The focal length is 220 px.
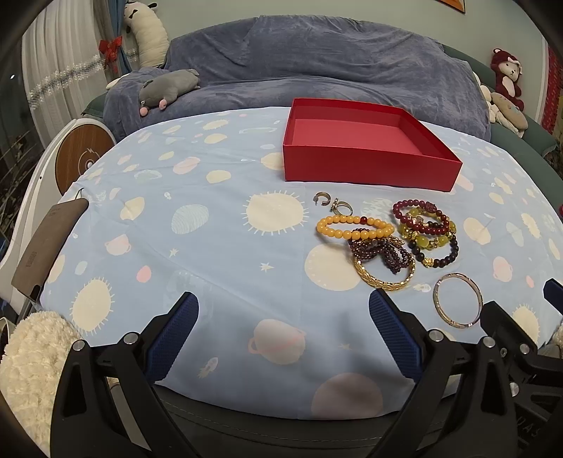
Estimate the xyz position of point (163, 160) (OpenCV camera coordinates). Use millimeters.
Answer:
(-216, -124, 337)

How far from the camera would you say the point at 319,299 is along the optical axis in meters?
0.157

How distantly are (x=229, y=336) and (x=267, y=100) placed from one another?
942mm

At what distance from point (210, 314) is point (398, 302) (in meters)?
0.147

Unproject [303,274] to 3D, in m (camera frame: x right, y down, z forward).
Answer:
(0.017, 0.037, 0.174)

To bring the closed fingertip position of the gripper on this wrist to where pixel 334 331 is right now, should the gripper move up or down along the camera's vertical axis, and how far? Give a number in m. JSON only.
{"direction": "down", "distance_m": 0.038}

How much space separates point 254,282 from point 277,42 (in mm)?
1429

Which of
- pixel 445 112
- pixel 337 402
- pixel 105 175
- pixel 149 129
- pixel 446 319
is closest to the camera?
pixel 337 402

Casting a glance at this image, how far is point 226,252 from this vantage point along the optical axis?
0.632ft

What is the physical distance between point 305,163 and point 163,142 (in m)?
0.354

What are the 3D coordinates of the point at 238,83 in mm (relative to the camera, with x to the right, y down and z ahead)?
(-263, -872, 1068)

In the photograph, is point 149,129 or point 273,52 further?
point 273,52

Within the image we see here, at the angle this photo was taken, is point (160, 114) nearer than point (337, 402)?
No

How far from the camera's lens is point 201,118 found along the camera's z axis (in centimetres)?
49.0

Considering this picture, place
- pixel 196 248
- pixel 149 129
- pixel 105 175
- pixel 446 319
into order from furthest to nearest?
pixel 149 129, pixel 105 175, pixel 196 248, pixel 446 319

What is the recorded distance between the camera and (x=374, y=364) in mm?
117

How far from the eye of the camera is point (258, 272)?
0.581ft

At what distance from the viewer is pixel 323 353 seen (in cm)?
12.7

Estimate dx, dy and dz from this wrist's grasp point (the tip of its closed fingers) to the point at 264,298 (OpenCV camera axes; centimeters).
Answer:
(-1.4, 1.8, 3.0)

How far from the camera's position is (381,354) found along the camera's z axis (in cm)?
12.1

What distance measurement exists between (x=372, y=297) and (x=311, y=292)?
0.060 metres

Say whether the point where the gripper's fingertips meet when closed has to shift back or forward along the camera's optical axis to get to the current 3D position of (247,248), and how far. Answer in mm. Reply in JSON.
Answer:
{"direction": "forward", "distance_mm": 65}

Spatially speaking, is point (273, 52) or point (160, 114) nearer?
point (160, 114)

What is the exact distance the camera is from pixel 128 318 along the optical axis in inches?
5.64

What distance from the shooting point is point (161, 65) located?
1.135m

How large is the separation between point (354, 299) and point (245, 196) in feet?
0.529

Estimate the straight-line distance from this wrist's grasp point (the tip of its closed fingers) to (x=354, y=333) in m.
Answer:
0.065
